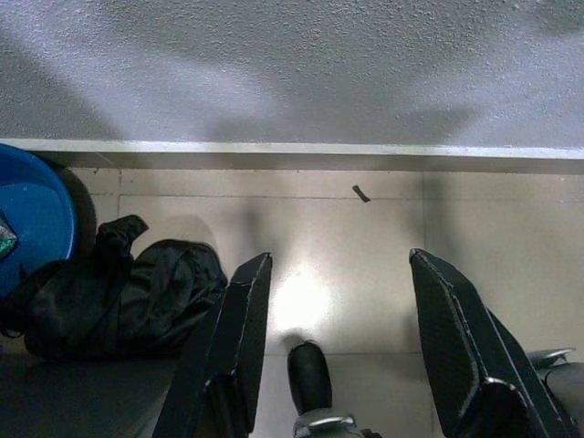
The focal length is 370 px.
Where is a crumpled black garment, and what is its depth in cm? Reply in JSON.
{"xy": [119, 296], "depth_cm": 59.5}
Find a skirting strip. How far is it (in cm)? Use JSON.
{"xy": [292, 151], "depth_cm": 60.6}
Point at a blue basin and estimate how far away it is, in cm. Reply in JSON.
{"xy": [32, 214], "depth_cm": 66.3}
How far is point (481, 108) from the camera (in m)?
0.473
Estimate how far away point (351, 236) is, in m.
0.702
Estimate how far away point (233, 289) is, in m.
0.089
